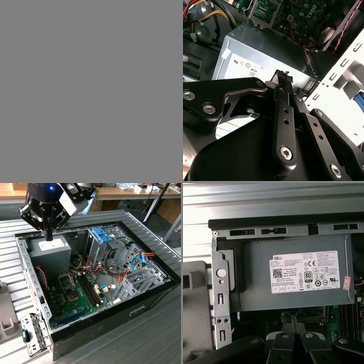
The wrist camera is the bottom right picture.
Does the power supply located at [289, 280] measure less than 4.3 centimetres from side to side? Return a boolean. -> false
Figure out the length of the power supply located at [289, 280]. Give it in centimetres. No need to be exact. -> I make the power supply located at [289, 280] about 12 centimetres.
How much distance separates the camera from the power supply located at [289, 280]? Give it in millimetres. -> About 215 millimetres.
